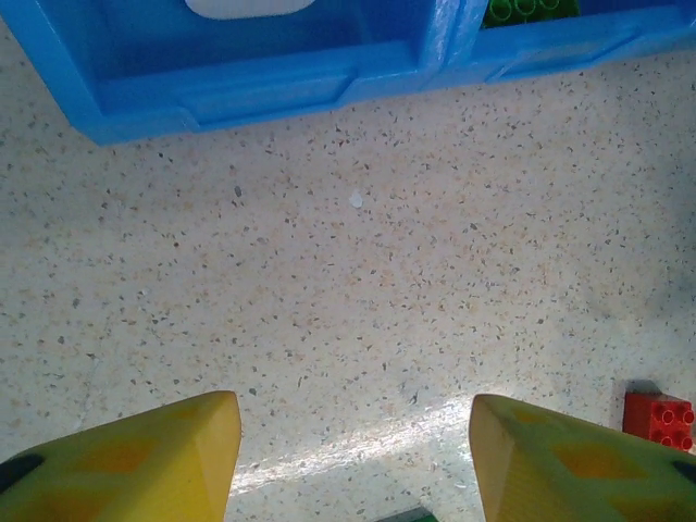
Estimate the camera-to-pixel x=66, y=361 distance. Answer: Approximately 20.3 cm
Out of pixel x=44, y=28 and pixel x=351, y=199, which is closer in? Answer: Pixel x=44, y=28
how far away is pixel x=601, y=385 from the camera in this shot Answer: Approximately 27.3 cm
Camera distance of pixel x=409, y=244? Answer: Approximately 24.2 cm
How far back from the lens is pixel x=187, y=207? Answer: Approximately 21.5 cm
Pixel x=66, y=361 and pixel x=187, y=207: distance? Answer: Approximately 9.4 cm
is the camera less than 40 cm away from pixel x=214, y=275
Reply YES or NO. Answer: YES
